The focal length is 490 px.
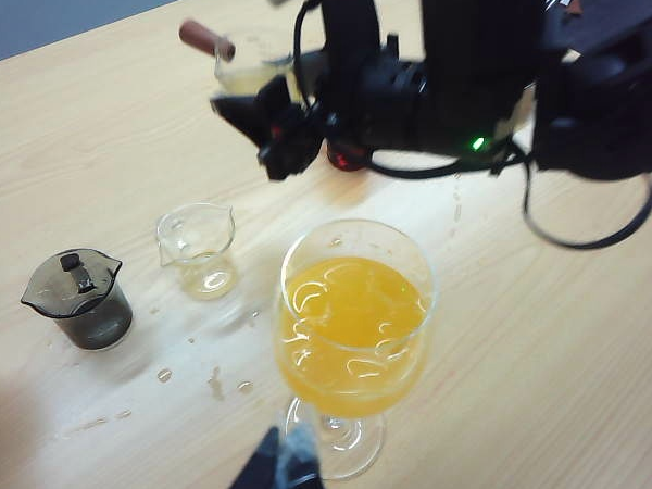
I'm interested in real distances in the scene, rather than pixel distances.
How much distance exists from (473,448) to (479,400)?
1.45 inches

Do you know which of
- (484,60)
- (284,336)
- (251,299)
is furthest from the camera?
(251,299)

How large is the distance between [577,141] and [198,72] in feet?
1.594

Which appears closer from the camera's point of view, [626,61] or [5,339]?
[626,61]

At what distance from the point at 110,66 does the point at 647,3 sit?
9.162 feet

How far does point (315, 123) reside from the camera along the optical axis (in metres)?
0.313

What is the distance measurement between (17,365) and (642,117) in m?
0.440

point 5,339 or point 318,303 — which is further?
point 5,339

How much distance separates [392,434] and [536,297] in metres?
0.182

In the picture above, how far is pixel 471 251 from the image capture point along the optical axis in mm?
463

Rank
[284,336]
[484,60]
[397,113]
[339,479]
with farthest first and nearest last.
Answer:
[339,479], [397,113], [484,60], [284,336]

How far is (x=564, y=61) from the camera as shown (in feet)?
0.798

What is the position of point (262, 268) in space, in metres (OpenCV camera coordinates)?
(-0.057, 0.022, 0.443)

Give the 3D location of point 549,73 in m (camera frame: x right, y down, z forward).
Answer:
(0.110, -0.085, 0.245)

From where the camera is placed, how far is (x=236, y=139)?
54.3cm

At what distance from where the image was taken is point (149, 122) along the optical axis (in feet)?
1.818

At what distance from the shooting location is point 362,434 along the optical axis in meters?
0.359

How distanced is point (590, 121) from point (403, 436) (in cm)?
24.4

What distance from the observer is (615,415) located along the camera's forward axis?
1.231ft

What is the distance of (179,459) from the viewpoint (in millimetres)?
345

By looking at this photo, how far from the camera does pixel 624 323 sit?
16.67 inches

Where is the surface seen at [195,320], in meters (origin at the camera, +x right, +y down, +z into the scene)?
(-0.108, 0.063, 0.410)

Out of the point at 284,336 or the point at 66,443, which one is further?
the point at 66,443
